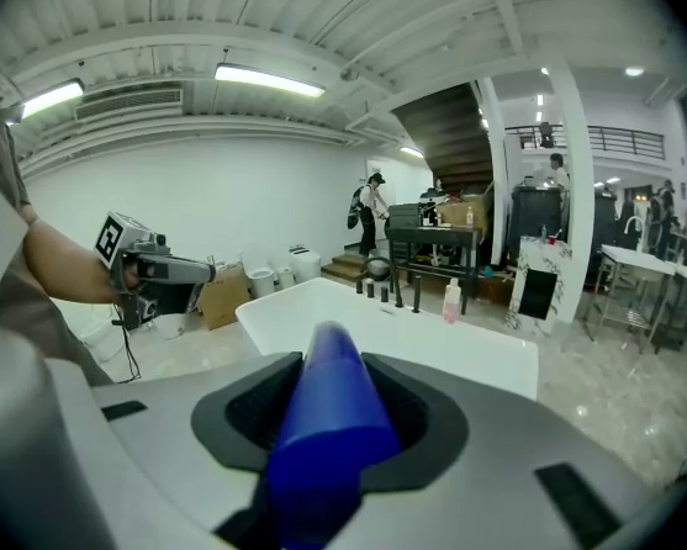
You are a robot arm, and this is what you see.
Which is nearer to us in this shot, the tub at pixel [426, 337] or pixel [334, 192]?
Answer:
Pretty sure it's the tub at pixel [426, 337].
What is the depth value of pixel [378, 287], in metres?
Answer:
It's 2.654 m away.
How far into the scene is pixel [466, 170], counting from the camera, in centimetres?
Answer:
291.1 cm, roughly.
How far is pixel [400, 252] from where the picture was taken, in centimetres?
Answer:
Depth: 282.4 cm.
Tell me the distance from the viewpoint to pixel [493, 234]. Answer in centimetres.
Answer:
184.9 cm from the camera.
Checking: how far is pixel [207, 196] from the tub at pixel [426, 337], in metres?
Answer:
About 2.966 m, straight-line.
